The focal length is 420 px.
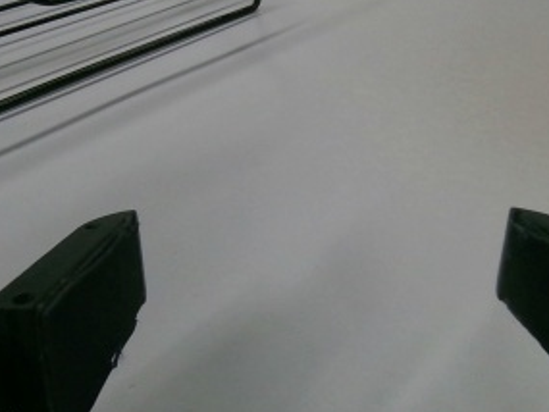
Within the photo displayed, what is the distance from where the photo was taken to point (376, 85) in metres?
0.22

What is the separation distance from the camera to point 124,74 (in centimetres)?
21.1

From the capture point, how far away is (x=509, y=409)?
0.413 ft

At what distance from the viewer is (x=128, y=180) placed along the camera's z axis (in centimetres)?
17.0

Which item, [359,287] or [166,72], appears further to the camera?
[166,72]

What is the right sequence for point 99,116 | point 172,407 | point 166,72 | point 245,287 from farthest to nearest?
1. point 166,72
2. point 99,116
3. point 245,287
4. point 172,407

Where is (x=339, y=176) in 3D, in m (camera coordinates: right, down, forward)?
(0.028, -0.013, 0.179)

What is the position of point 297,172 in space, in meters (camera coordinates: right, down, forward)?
(0.010, -0.014, 0.178)

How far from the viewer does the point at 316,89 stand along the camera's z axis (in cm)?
21.3

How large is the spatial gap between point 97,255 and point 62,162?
114mm

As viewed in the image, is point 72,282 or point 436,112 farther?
point 436,112

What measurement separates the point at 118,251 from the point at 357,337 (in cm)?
8.6

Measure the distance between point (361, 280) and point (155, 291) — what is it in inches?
2.83

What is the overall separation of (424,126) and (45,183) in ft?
0.56

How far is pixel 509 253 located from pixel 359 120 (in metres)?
0.12

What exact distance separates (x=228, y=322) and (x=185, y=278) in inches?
0.87

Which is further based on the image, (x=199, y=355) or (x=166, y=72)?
(x=166, y=72)

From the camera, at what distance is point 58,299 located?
66mm

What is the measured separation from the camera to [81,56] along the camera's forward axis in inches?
8.55

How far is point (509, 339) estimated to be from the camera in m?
0.14

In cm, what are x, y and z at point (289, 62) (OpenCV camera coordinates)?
(0.8, -7.7, 22.5)

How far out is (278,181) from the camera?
0.17 metres

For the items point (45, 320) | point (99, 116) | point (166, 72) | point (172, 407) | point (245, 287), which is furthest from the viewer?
point (166, 72)
